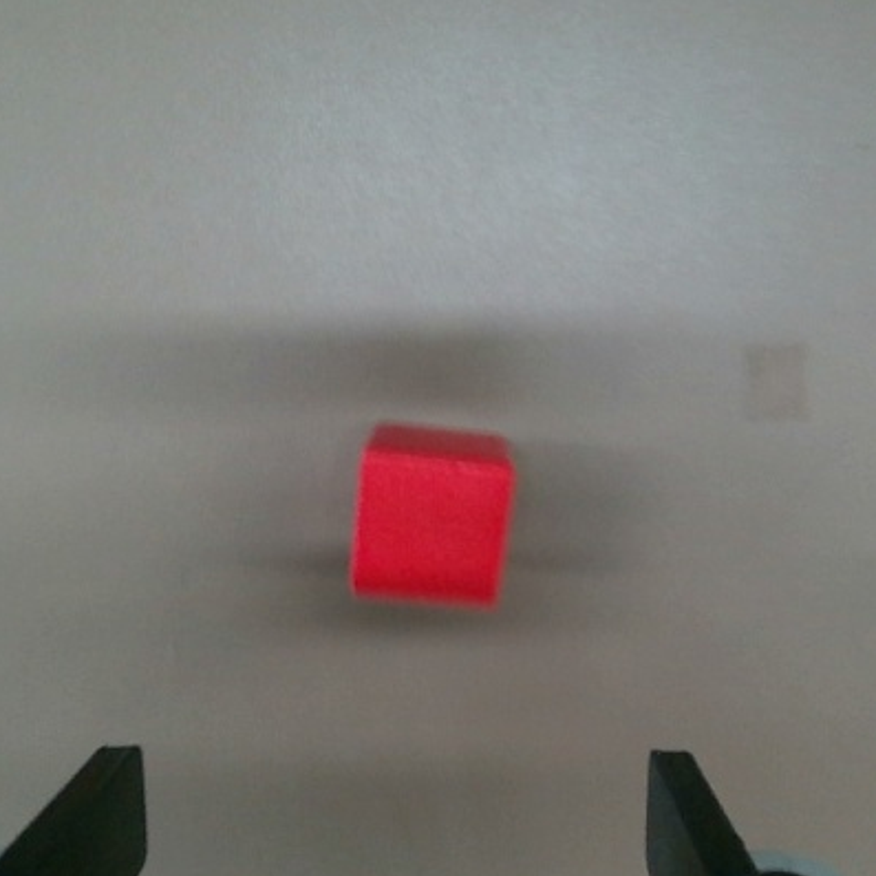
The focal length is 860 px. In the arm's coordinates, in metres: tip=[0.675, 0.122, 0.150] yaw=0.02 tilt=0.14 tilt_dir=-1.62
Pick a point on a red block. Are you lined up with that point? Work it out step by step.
Red block: at (433, 486)
Going straight down, the gripper lands at: (424, 557)
Gap right in the picture ≈ 0.003 m
Gap up in the picture ≈ 0.024 m
Picture right, in the arm's axes = (cos(yaw), sin(yaw)) = (cos(0.02), sin(0.02)) = (1.000, 0.020)
Picture up, in the arm's axes = (-sin(yaw), cos(yaw)) = (-0.020, 1.000)
Move = gap right * picture right + gap up * picture up = 0.003 * (1.000, 0.020) + 0.024 * (-0.020, 1.000) = (0.003, 0.024) m
New position = tip + move = (0.675, 0.122) + (0.003, 0.024) = (0.678, 0.146) m
Distance to move = sqrt(0.003^2 + 0.024^2) = 0.024 m
Lined up (within 0.02 m)? 0.024 >= 0.02, so no
